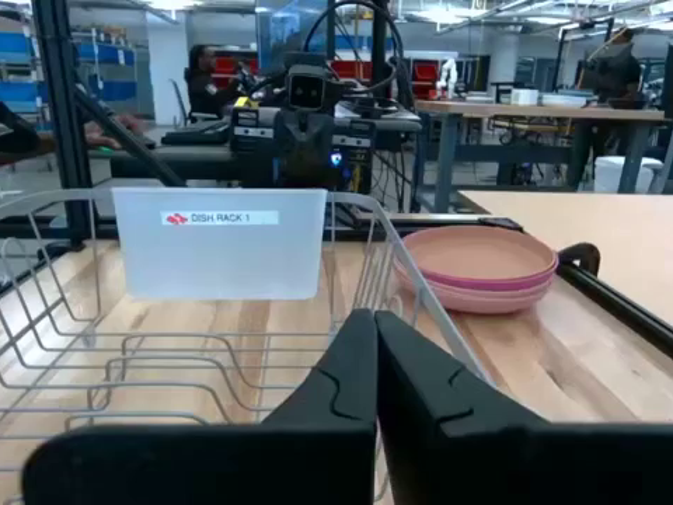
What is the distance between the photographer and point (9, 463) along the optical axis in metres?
0.284

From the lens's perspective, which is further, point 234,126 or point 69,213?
point 69,213

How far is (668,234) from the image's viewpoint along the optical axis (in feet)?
2.898

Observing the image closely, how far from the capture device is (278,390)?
0.364 m

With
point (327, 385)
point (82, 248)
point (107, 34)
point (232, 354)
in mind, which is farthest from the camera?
point (107, 34)

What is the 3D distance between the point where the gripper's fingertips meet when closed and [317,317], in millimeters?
376

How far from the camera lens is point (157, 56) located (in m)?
4.314

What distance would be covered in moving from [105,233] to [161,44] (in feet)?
14.022

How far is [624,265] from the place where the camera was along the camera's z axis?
705mm

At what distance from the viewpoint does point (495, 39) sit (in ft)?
15.044

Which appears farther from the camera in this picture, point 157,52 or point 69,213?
point 157,52

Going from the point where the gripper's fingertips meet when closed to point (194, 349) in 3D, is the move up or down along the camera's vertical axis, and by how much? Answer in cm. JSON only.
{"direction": "down", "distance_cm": 7.0}

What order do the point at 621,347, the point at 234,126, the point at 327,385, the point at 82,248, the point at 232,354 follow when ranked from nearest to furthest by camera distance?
the point at 327,385 → the point at 232,354 → the point at 621,347 → the point at 234,126 → the point at 82,248

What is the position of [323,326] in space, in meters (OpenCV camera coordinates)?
(-0.014, 0.075, 0.465)

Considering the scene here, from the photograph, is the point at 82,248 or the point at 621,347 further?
the point at 82,248

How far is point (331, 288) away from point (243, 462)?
19.63 inches

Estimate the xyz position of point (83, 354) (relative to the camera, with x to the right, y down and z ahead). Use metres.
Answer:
(-0.227, 0.091, 0.402)

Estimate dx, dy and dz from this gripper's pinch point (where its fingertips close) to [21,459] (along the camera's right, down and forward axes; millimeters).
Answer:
(-214, 114, 179)

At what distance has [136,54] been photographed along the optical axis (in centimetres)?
426.9

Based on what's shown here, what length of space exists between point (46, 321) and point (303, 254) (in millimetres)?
271

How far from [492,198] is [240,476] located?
1315 mm

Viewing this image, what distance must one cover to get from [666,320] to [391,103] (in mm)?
868

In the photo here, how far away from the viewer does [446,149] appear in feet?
8.727

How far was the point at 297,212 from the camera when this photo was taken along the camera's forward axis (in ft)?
1.348

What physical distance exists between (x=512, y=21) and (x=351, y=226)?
4.731 m

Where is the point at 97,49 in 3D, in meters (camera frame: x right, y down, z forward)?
(-2.166, -1.835, 4.073)

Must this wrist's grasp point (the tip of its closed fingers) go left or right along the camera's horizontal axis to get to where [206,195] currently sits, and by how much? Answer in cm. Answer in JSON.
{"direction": "left", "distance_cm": 12.5}
